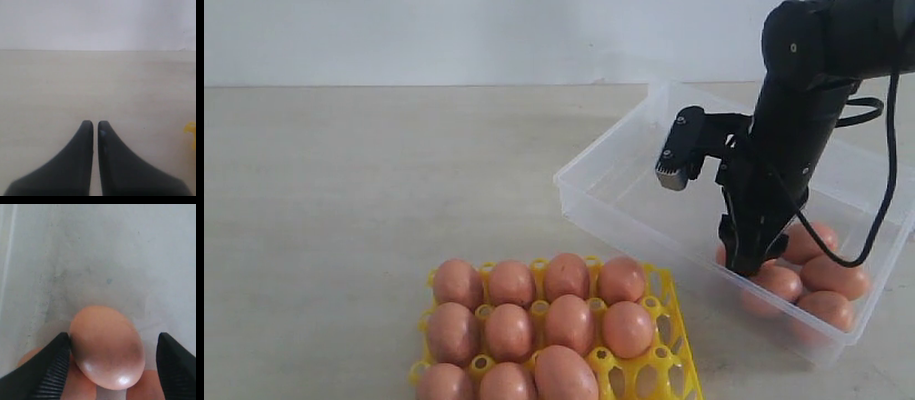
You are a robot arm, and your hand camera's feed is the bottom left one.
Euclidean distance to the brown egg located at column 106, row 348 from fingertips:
11 mm.
